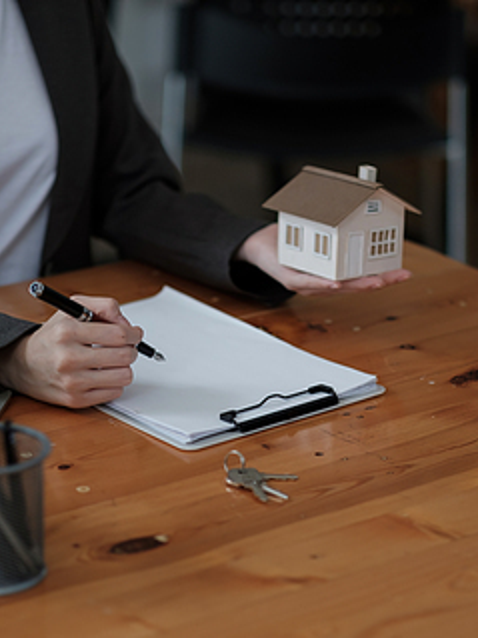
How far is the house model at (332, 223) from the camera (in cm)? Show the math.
Opposite edges: (264, 208), (416, 208)
Actual size ≈ 14.2 cm
Size in pixels = 416 - 264 = 152 px
Focal length ≈ 2210 px
Depth = focal length · actual size / size in pixels = 2210 · 14.2 / 152 = 206.5 cm
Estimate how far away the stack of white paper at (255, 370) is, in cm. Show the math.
Opposite edges: (120, 307), (346, 404)
Actual size ≈ 22.3 cm
Size in pixels = √((346 - 120)² + (404 - 307)²) = 246 px
Depth = focal length · actual size / size in pixels = 2210 · 22.3 / 246 = 200.3 cm
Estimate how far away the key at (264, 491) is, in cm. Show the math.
Opposite edges: (239, 468), (297, 478)
Actual size ≈ 4.8 cm
Size in pixels = √((297 - 239)² + (478 - 468)²) = 59 px
Depth = focal length · actual size / size in pixels = 2210 · 4.8 / 59 = 179.8 cm
